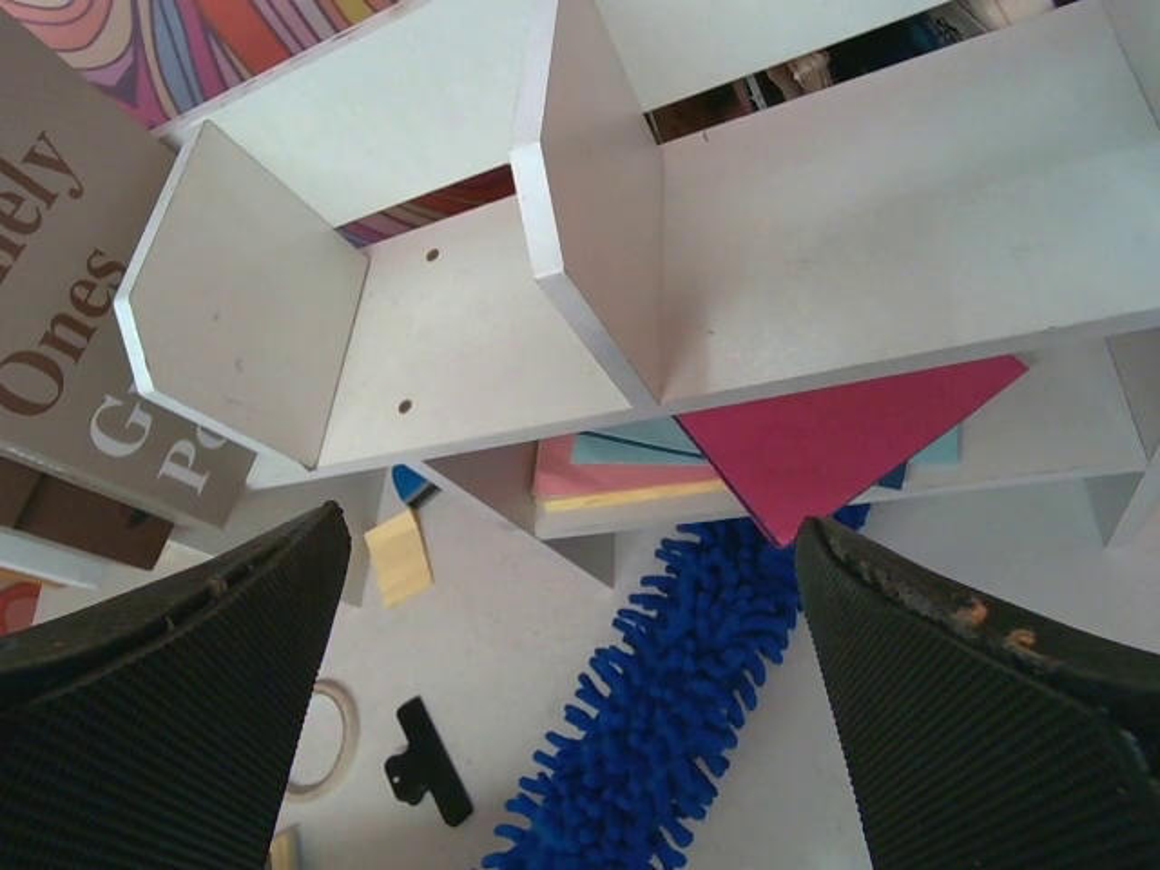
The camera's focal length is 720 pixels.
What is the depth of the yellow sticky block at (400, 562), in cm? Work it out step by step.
Real size ≈ 7.3 cm
Edge pixels: (389, 521), (409, 597)
Size in the image = √((409 − 389)² + (597 − 521)²) = 79 px
Distance from the camera = focal length × real size / size in the image = 720 × 7.3 / 79 = 66.5 cm
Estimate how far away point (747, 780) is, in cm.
44.3
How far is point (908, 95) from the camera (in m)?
0.30
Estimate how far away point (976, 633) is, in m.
0.09
